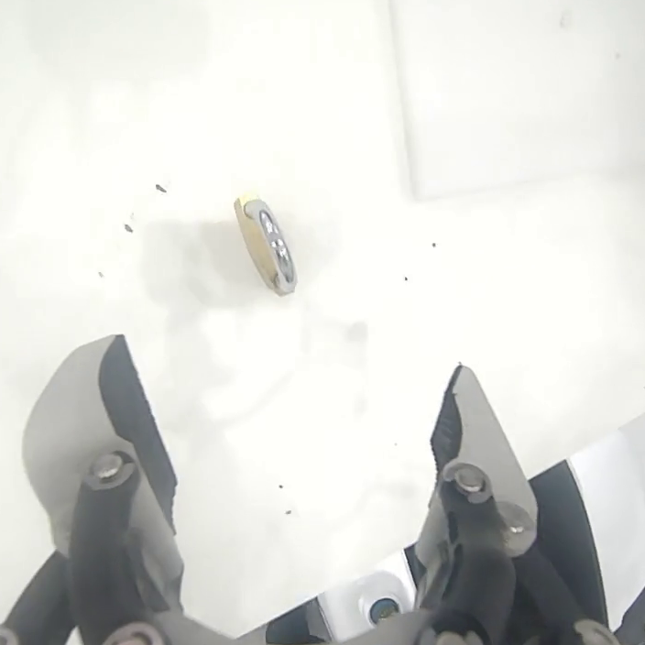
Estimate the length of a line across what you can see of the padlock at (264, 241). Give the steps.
Real size ~ 4.4 cm
Edge pixels: (246, 197), (286, 294)
Apparent size = sqrt((286 - 246)**2 + (294 - 197)**2) = 105 px
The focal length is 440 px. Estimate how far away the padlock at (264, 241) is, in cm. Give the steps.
Depth = focal length * real size / apparent size = 440 * 4.4 / 105 = 18.4 cm
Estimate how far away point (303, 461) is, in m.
0.256
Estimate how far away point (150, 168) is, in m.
0.196
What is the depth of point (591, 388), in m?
0.287
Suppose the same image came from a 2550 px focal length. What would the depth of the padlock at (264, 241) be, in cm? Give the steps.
Depth = focal length * real size / apparent size = 2550 * 4.4 / 105 = 106.9 cm
